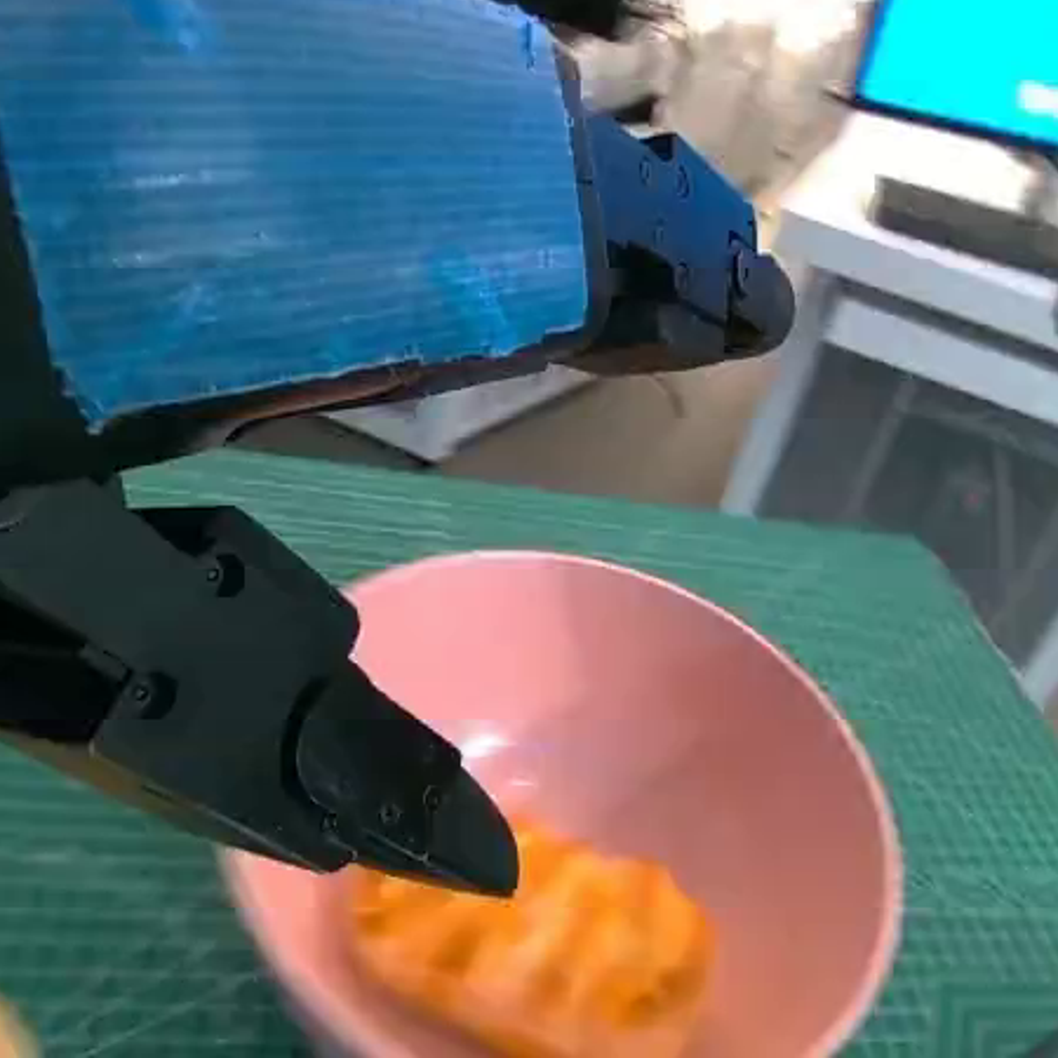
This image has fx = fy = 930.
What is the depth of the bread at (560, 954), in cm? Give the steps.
Real size ≈ 10.7 cm
Endpoints: (352, 892), (702, 996)
Size in the image = √((702 - 352)² + (996 - 892)²) = 365 px
Depth = focal length · real size / size in the image = 930 · 10.7 / 365 = 27.3 cm
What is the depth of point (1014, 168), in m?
1.251
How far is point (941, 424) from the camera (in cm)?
124.4
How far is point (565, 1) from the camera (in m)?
1.527
